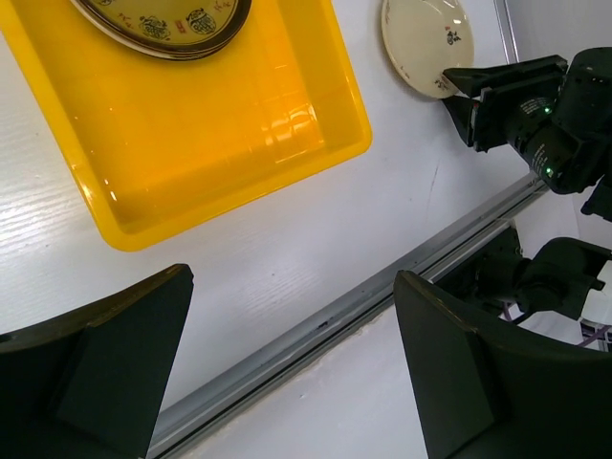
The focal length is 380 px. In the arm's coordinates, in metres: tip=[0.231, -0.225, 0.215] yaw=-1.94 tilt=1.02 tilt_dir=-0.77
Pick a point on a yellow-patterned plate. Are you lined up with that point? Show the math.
Yellow-patterned plate: pixel (185, 29)
Going straight down, the gripper lands at: (172, 256)
Gap right in the image ≈ -0.001 m
Gap up in the image ≈ 0.182 m
Image right, in the arm's axes = (cos(yaw), sin(yaw)) = (cos(-1.94), sin(-1.94)) = (-0.361, -0.933)
Image up, in the arm's axes = (-sin(yaw), cos(yaw)) = (0.933, -0.361)
Move = gap right · image right + gap up · image up = -0.001 · (-0.361, -0.933) + 0.182 · (0.933, -0.361) = (0.170, -0.065) m
New position = tip + move = (0.231, -0.225) + (0.170, -0.065) = (0.401, -0.290) m
Length of the move = √(0.170² + (-0.065)²) = 0.182 m
Lined up (within 0.02 m)? 0.182 ≥ 0.02, so no
